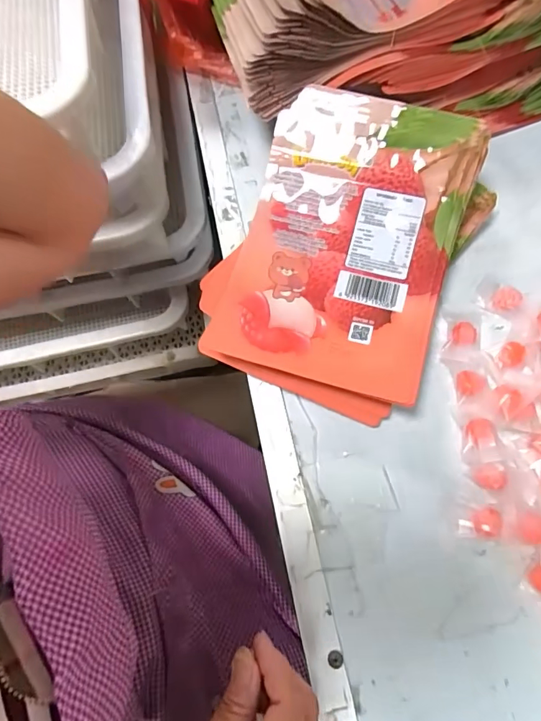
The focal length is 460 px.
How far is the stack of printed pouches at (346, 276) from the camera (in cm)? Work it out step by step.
Edge pixels: (412, 105), (296, 395)
Real size ≈ 25.4 cm
Size in pixels = sqrt((412 - 296)^2 + (395 - 105)^2) = 312 px
Depth = focal length * real size / size in pixels = 460 * 25.4 / 312 = 37.4 cm
